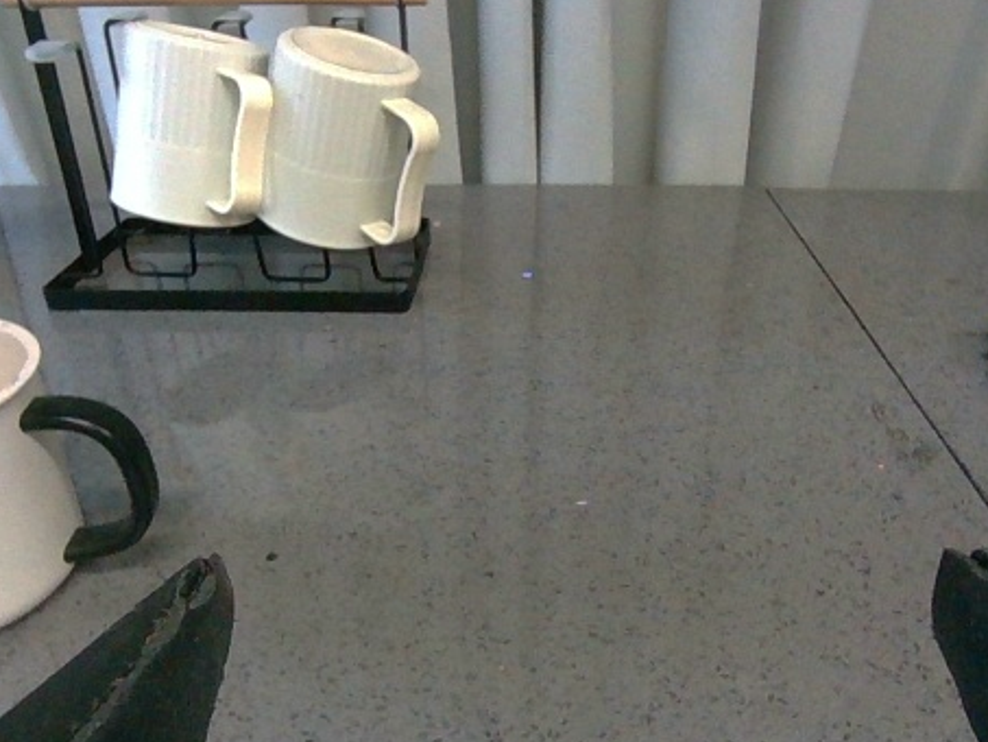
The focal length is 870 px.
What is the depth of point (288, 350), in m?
0.471
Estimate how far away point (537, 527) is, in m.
0.343
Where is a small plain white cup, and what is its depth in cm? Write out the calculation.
Position in the image: (195, 94)
Opposite edges: (184, 224), (199, 28)
Size in pixels = sqrt((199 - 184)^2 + (224 - 28)^2) = 197 px
Physical size ≈ 10.0 cm
Distance = focal length * physical size / size in pixels = 870 * 10.0 / 197 = 44.2 cm
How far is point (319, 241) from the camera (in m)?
0.467
